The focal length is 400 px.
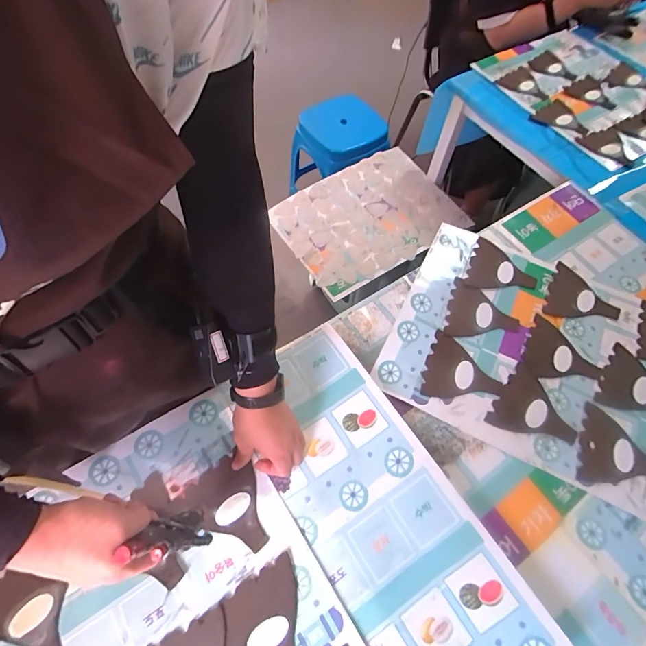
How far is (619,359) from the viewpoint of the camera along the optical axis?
2.265 ft

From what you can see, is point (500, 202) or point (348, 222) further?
point (500, 202)

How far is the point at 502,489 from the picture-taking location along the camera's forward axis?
56.6 centimetres

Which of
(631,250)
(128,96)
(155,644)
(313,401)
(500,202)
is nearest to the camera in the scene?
(128,96)

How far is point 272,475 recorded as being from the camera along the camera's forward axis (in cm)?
55.6

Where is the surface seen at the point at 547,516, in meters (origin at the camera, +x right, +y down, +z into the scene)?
(0.308, 0.265, 0.548)

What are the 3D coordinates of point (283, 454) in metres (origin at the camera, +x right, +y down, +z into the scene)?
(-0.052, 0.172, 0.524)

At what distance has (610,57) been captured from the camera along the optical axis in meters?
1.279

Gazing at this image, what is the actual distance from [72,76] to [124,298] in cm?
20.5

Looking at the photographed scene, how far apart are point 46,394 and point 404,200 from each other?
1.208 m

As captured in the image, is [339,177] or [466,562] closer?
[466,562]

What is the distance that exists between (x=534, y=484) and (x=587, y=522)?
0.075 metres

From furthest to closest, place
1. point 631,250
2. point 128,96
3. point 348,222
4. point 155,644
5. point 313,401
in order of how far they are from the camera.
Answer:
point 348,222, point 631,250, point 313,401, point 155,644, point 128,96

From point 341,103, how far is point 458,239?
1.028 meters

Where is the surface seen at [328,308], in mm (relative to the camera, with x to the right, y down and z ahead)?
(21, -60, 1631)

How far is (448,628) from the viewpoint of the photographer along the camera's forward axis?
0.481 m

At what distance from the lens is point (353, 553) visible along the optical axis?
52.0cm

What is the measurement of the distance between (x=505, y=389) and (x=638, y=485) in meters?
0.209

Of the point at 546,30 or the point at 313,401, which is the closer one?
the point at 313,401

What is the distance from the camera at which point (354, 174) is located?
137.3cm

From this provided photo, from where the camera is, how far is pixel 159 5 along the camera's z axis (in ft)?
0.719

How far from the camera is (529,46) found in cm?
127.2

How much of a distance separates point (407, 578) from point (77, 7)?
0.609 meters
